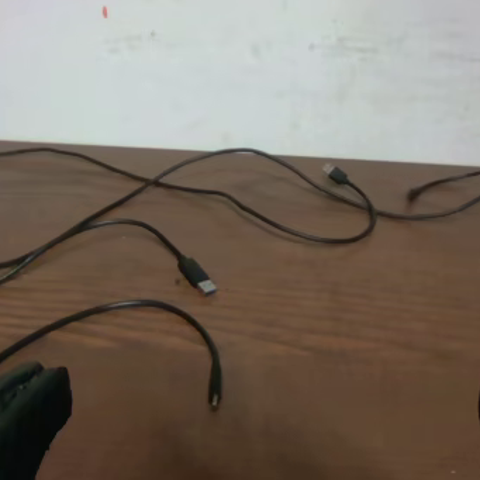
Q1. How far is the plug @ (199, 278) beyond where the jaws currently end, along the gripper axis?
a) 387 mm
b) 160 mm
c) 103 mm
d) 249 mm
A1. d) 249 mm

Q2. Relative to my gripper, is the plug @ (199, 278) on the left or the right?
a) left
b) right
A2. a) left

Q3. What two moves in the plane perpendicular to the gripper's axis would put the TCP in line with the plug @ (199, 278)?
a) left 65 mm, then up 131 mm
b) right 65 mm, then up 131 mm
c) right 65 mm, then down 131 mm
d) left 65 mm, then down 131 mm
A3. d) left 65 mm, then down 131 mm

